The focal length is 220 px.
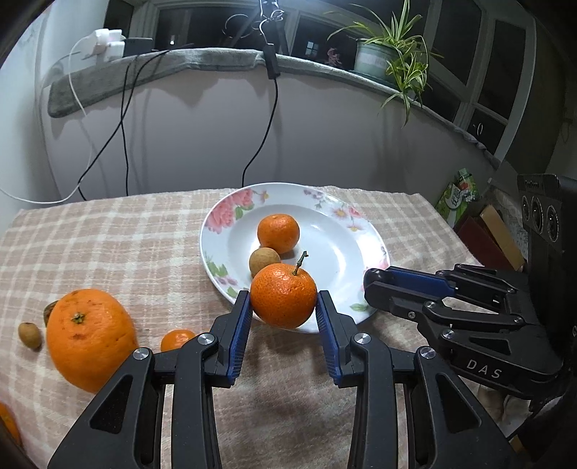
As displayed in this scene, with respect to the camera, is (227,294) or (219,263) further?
(219,263)

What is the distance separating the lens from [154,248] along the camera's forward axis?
19.7 cm

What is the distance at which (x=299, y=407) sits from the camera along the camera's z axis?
120 mm

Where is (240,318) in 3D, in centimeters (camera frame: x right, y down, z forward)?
(-2.0, 3.6, 9.6)

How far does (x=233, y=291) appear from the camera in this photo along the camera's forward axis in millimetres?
152

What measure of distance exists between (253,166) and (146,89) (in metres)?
0.27

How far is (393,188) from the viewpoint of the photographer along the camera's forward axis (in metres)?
0.60

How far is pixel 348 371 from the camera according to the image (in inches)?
2.60

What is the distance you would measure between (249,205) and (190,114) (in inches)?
9.75

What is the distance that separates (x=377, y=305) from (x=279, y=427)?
4.30 inches

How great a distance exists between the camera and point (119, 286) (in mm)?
158

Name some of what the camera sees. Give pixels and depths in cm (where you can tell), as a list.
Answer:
- smaller stemless orange mandarin (278,233): 19.9 cm
- white floral ceramic plate (335,253): 23.0 cm
- round tan longan (264,261)
- beige checked tablecloth (108,245): 18.3 cm
- tiny orange kumquat (176,339): 12.5 cm
- stemmed orange tangerine (283,295): 10.7 cm

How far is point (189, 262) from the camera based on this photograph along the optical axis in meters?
0.20

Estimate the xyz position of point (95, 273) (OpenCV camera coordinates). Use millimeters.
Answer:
(-185, 33, 157)

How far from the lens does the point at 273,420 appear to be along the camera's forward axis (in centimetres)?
11.1

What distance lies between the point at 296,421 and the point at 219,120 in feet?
1.44

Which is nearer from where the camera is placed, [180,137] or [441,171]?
[180,137]

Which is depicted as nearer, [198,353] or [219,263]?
[198,353]
